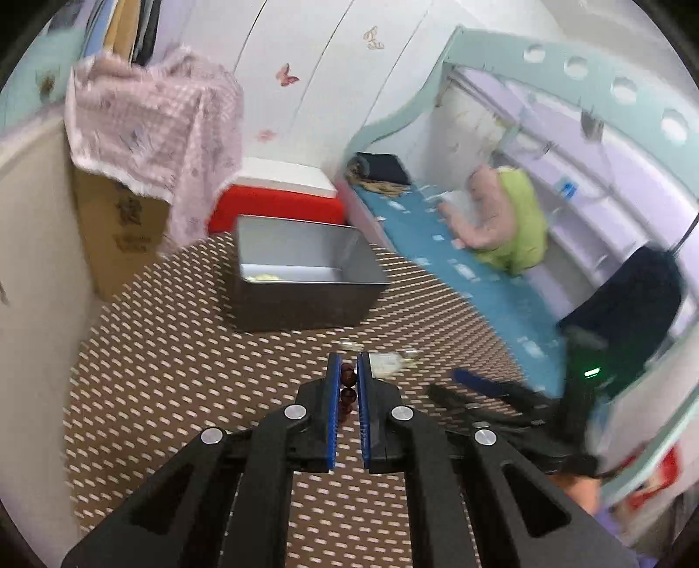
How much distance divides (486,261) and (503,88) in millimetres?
1309

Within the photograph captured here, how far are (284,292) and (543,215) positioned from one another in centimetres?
186.9

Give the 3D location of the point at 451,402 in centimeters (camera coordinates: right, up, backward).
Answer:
(8.4, -9.1, -20.2)

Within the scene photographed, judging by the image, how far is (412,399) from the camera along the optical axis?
0.26 metres

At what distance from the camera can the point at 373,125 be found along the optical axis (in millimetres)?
1383

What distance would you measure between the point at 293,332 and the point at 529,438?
23.1 cm

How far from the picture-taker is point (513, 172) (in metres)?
1.32

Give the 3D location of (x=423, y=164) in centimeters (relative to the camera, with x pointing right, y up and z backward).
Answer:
(51.0, 91.0, -170.7)

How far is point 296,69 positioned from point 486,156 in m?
1.56

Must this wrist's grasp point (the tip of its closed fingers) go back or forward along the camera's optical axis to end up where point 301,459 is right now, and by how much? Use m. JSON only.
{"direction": "back", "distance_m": 0.068}

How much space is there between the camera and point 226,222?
3.875 ft

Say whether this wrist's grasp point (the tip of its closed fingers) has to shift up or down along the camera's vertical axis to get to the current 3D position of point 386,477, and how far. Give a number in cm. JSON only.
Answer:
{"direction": "down", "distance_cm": 12.3}

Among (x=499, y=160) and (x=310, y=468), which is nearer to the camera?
(x=310, y=468)

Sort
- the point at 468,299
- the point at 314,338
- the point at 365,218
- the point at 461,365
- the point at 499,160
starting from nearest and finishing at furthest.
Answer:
the point at 314,338, the point at 461,365, the point at 468,299, the point at 365,218, the point at 499,160

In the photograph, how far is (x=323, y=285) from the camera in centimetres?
22.5

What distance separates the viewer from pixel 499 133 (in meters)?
1.62

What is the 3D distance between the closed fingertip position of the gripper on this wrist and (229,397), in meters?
0.12

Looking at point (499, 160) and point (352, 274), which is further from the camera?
point (499, 160)

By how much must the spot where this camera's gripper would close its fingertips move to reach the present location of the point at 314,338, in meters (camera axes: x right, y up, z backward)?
(-0.037, -0.011, -0.138)

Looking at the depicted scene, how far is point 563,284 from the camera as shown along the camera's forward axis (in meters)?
1.37

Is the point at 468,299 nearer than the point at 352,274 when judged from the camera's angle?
No

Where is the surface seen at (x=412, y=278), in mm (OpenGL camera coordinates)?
(97, 23, -419)

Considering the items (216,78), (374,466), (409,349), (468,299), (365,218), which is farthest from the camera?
(365,218)

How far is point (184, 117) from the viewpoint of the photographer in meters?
0.47

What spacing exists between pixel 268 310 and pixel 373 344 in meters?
0.12

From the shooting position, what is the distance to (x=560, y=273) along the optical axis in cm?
139.5

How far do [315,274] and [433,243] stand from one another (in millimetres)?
1088
